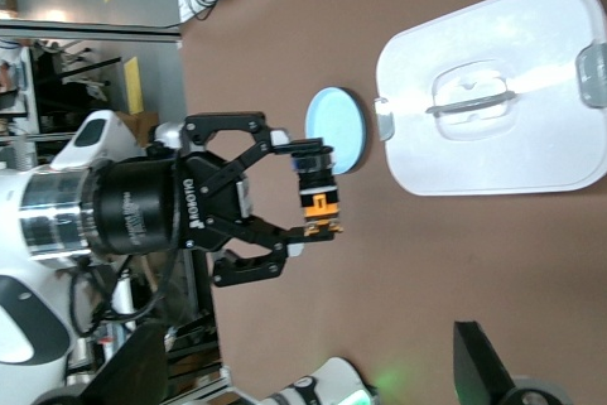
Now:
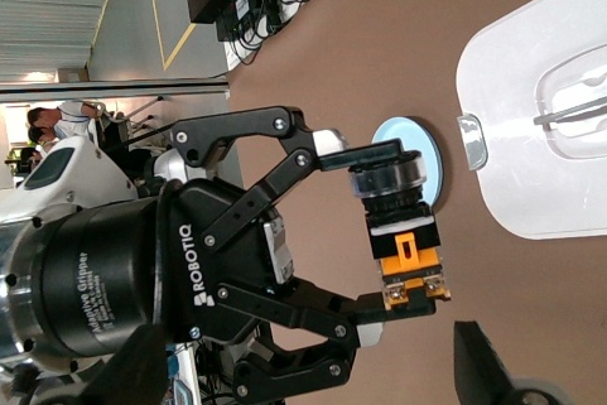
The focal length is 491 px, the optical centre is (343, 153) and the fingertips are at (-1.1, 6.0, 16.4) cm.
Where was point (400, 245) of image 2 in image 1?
[316, 200]
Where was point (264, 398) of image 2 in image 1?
[230, 283]
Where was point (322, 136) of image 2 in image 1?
[276, 134]
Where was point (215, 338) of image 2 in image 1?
[201, 247]
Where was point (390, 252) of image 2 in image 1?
[310, 204]
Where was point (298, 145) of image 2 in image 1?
[262, 138]
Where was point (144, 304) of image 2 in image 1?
[165, 224]
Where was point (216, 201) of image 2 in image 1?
[209, 166]
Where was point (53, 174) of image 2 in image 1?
[94, 137]
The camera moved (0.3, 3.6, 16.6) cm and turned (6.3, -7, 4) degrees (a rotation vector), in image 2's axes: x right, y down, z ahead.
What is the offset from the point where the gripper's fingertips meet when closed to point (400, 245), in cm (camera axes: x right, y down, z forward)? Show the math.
Same point in image 1: (316, 200)
Lens distortion: small, but the point shifts too little to triangulate reliably
Depth ≈ 21.4 cm
Right of the camera = (x - centre x) · depth / focal length = (400 - 343) · 21.4 / 491 = 2.5 cm
Down from the camera = (y - centre y) · depth / focal length = (245 - 153) · 21.4 / 491 = 4.0 cm
From the fingertips = (right, down, depth) - fingertips = (2.5, 4.0, 21.4) - (-1.1, 6.0, 16.4) = (3.6, -2.0, 5.0) cm
Is that point where the fingertips would close? no
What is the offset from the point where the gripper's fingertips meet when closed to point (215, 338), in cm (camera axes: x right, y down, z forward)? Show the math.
Same point in image 1: (201, 247)
Lens distortion: small
Without the rotation = (201, 247) rotated by (-6.3, 7, -4) degrees = (270, 309)
Disparity in x = 270 - 215 = 55 px
Pixels from centre = 270 - 343 = -73 px
Depth = (focal length · move right - pixels from centre · move ahead) / disparity = (491 · 0.3 - (-73) · 16.6) / 55 = (147.3 - (-1211.8)) / 55 = 1359.1 / 55 = 24.7 cm
Right of the camera = (x - centre x) · depth / focal length = (215 - 343) · 24.7 / 491 = -6.4 cm
Down from the camera = (y - centre y) · depth / focal length = (338 - 153) · 24.7 / 491 = 9.3 cm
From the fingertips = (right, down, depth) - fingertips = (-6.4, 9.3, 24.7) - (-1.1, 6.0, 16.4) = (-5.3, 3.3, 8.3) cm
Is that point where the fingertips would close? no
